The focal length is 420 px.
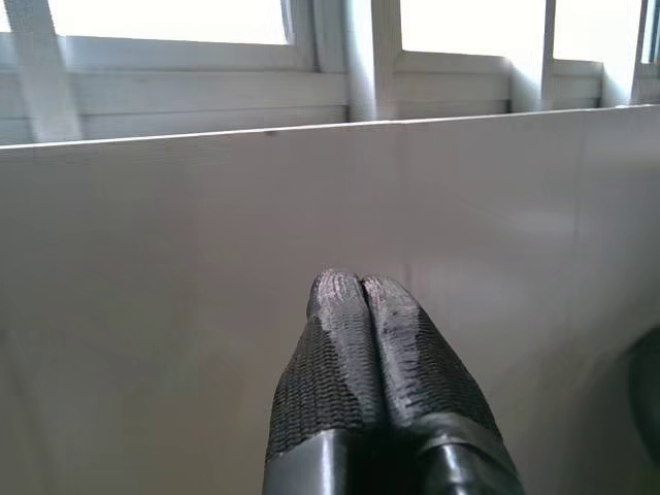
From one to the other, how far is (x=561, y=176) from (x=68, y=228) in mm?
324

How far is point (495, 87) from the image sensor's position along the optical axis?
1.266 ft

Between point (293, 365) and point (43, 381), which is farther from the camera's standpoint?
point (43, 381)

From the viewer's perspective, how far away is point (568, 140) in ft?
1.042

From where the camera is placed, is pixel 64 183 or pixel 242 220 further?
pixel 242 220

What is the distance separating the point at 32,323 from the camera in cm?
14.9

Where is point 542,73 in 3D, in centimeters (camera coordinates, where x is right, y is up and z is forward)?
(18.9, 15.6, 37.5)

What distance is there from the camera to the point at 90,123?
0.705ft

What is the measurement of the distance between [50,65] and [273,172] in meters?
0.107

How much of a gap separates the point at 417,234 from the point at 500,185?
80 millimetres

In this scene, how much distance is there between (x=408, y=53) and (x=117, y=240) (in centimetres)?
26.5

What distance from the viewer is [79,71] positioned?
0.211m

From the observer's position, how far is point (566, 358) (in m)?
0.387

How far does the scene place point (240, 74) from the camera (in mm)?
255

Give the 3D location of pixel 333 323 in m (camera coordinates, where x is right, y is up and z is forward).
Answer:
(0.000, -0.013, 0.070)

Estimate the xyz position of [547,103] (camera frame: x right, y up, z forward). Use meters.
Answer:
(0.198, 0.133, 0.385)

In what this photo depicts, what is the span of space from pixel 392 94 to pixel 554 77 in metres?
0.252

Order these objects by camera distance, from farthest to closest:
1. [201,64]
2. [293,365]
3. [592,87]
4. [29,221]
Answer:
[592,87], [201,64], [29,221], [293,365]

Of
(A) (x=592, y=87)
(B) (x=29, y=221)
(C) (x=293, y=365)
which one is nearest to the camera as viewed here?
(C) (x=293, y=365)

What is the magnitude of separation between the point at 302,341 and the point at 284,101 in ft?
0.756

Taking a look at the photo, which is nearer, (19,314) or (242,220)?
(19,314)

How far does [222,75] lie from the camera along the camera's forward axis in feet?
0.818

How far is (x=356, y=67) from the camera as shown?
28.5 centimetres
